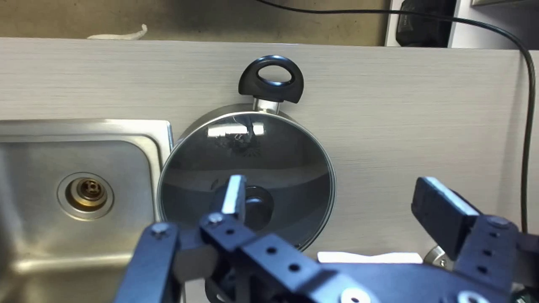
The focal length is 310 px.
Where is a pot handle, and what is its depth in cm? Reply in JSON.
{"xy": [252, 86], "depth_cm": 39.3}
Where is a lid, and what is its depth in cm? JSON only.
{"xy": [253, 164], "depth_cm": 44.1}
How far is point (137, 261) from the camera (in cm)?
9.4
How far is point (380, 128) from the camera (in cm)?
56.5
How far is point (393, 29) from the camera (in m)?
1.161
